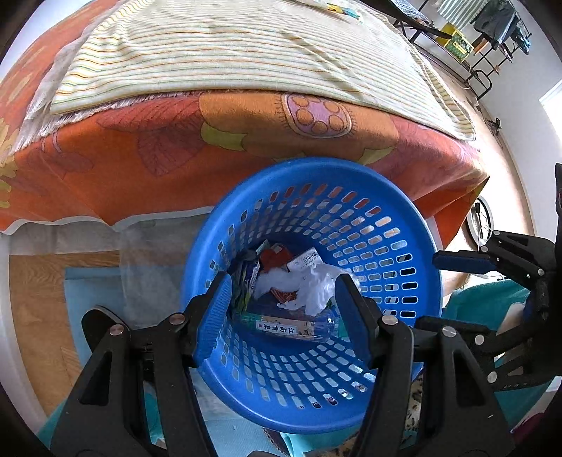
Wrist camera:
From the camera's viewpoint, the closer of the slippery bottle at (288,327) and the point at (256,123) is the point at (256,123).
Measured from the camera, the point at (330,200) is 24.6 cm away.
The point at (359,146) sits 16.7 cm from the camera.
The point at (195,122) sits 11.6 cm from the camera.
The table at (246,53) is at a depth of 13.1 cm.
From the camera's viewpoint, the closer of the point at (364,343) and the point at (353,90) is the point at (364,343).
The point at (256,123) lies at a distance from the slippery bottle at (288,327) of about 26.4 cm.
